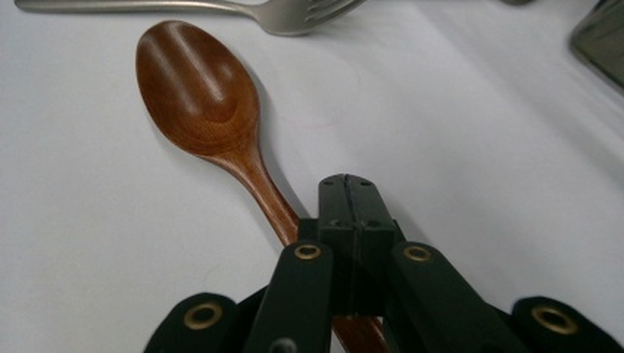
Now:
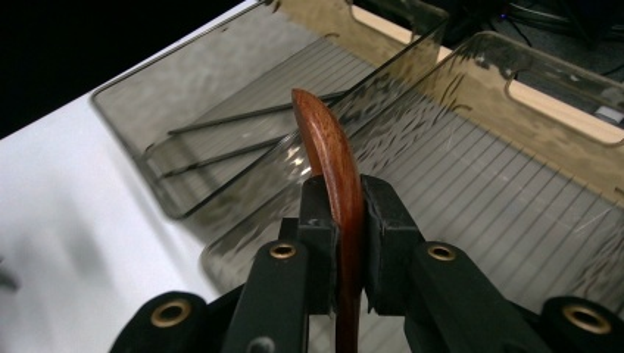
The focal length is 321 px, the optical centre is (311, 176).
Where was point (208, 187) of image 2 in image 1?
out of view
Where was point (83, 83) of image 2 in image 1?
out of view
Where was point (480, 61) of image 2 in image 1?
out of view
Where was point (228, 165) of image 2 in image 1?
out of view
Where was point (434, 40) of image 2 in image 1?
out of view
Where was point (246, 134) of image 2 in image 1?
out of view
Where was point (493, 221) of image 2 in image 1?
out of view
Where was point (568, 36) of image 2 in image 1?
out of view
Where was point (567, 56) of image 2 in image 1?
out of view
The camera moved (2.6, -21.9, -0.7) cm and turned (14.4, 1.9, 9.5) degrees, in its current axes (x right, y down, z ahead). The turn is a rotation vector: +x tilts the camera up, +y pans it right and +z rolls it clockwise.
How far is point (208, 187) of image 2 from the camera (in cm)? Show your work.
Same point in image 1: out of view, so can't triangulate
Estimated depth ≈ 28.8 cm
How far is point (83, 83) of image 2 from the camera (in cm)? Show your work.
Same point in image 1: out of view, so can't triangulate
Estimated depth ≈ 47.4 cm
